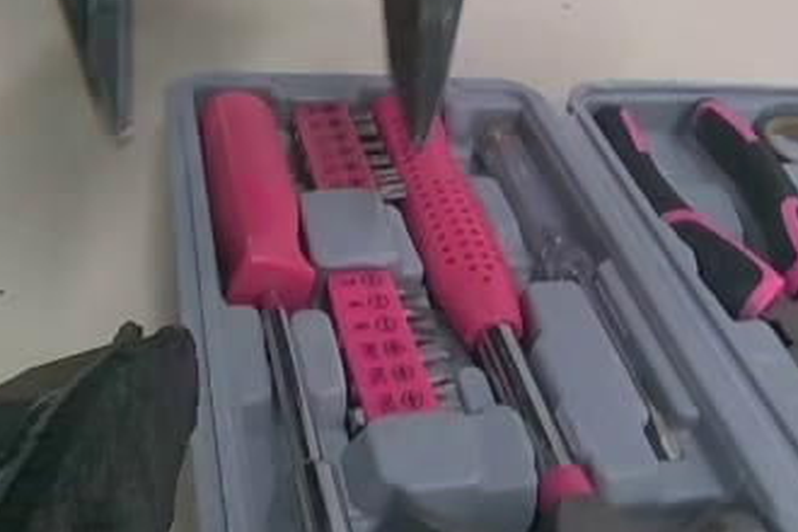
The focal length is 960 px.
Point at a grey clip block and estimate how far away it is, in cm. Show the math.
Position in the image: (467, 467)
Edges: (344, 470), (533, 470)
Size in pixels = 533 - 344 = 189 px
Real size ≈ 3.9 cm
Depth = focal length × real size / size in pixels = 960 × 3.9 / 189 = 19.8 cm
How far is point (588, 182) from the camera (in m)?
0.280
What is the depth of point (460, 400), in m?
0.221
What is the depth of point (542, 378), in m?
0.225
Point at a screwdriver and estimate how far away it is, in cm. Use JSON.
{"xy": [267, 274], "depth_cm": 22.7}
